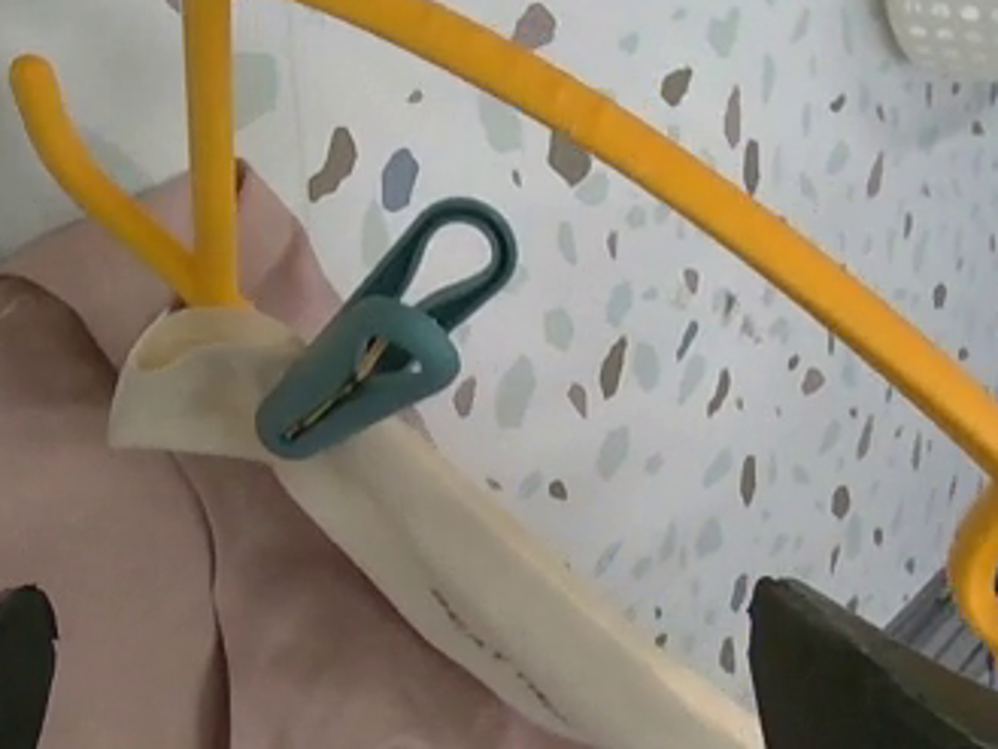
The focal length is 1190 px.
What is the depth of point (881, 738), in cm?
10.5
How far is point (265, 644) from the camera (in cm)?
27.0
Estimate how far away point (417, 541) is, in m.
0.203
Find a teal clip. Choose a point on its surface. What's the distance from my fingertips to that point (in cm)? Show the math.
Where the fingertips would meet: pixel (402, 602), depth: about 14.8 cm
Teal clip: pixel (377, 359), depth: about 17.9 cm
Ahead = object depth - fingertip depth = 17.9 - 14.8 = 3.1 cm
Right of the fingertips: about -0.6 cm
Down from the fingertips: about -3.2 cm
Total distance = sqrt(ahead^2 + right^2 + down^2) = sqrt(3.1^2 + (-0.6)^2 + (-3.2)^2) = 4.5 cm
